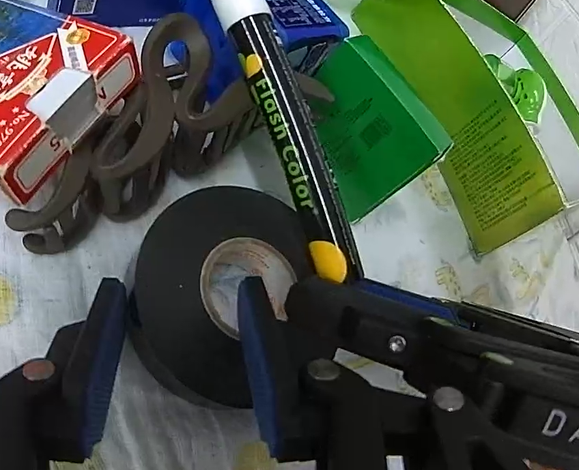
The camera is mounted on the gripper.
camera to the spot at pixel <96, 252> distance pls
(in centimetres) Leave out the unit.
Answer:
12.7
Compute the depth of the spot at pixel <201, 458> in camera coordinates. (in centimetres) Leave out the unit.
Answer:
11.8
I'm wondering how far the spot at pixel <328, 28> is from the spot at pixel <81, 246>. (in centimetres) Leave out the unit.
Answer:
13.3
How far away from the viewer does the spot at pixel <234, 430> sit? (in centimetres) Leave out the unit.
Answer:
12.8
